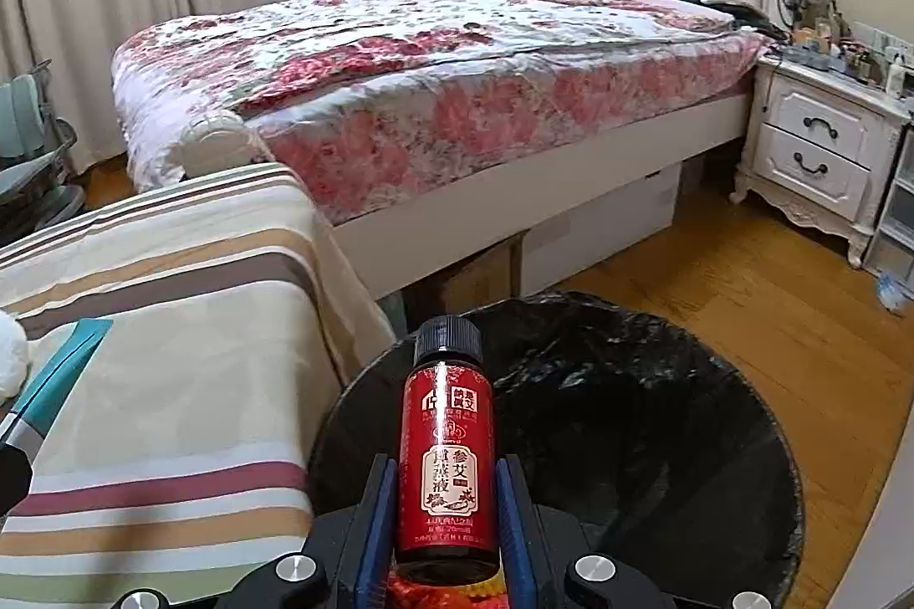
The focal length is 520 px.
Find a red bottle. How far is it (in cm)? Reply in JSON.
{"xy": [444, 534], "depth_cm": 10.2}
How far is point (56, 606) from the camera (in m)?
0.130
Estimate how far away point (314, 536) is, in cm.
8.9
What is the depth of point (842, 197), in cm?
121.7
